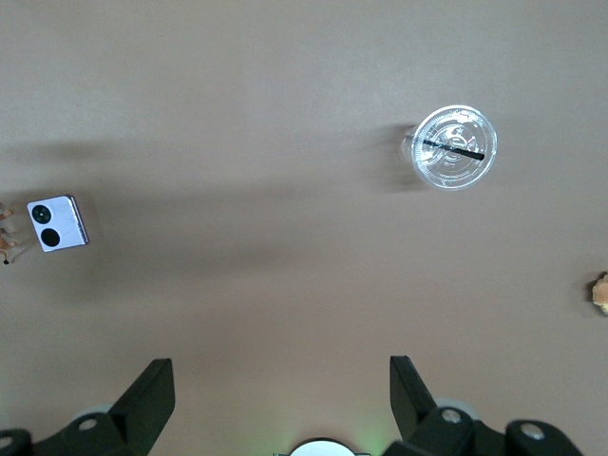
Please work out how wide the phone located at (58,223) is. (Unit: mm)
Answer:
81mm
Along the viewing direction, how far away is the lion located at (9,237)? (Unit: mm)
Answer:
625mm
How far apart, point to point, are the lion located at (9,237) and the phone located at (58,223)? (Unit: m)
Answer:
0.112m
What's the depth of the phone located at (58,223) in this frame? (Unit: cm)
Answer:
59.6cm
